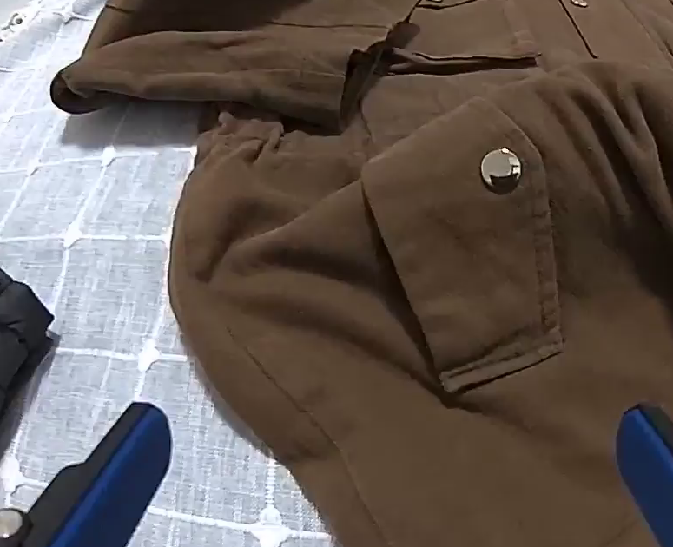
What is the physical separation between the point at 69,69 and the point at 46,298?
0.479 feet

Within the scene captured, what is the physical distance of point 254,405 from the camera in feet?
0.636

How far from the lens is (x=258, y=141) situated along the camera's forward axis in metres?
0.272

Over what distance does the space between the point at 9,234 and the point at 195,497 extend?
0.208 meters

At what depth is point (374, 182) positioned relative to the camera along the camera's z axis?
0.617 feet

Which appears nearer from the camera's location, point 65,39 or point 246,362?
point 246,362

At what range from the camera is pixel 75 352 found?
238mm

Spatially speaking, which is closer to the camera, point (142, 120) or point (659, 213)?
point (659, 213)

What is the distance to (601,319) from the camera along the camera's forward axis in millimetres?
183

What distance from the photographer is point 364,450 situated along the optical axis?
179mm

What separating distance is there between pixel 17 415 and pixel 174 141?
0.183 metres

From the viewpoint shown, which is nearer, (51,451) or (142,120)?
(51,451)

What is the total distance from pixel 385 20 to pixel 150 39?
15.1cm

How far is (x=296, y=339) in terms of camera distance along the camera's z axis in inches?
7.96

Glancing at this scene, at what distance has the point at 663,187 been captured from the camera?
0.164m

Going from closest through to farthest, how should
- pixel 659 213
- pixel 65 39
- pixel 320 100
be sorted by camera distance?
pixel 659 213
pixel 320 100
pixel 65 39

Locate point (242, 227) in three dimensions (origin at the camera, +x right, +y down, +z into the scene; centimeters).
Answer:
(-4.1, -2.0, 23.2)

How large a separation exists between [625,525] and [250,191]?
0.680 feet

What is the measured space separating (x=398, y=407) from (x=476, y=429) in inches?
1.14

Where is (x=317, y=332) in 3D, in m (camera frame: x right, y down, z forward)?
(-0.007, 0.022, 0.202)

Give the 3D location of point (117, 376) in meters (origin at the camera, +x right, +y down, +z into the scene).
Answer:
(-0.101, 0.047, 0.228)

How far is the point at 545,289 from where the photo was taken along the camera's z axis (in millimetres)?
179

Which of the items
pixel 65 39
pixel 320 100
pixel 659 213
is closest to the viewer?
pixel 659 213
